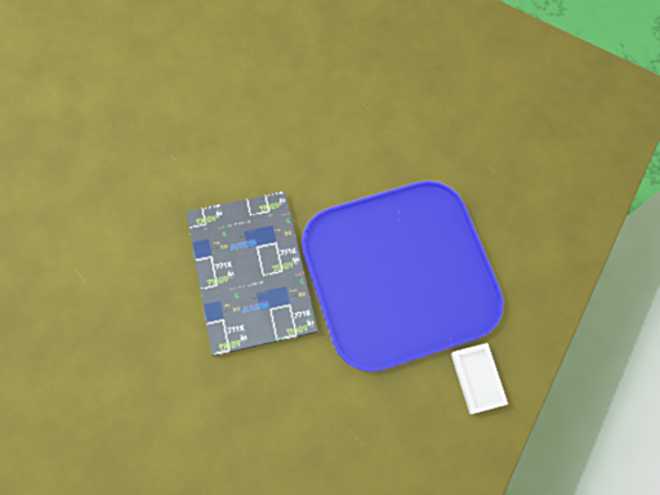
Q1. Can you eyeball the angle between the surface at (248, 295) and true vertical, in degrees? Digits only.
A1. 90

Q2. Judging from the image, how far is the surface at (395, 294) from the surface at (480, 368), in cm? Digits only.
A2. 14

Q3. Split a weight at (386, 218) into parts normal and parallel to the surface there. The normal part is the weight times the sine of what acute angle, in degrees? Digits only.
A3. 90

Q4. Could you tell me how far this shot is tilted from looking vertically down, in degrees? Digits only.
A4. 19

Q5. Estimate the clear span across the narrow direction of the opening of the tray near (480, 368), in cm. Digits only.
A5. 3

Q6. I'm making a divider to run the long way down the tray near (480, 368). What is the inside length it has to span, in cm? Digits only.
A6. 7

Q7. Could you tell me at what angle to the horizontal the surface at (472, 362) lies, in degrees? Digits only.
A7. 0

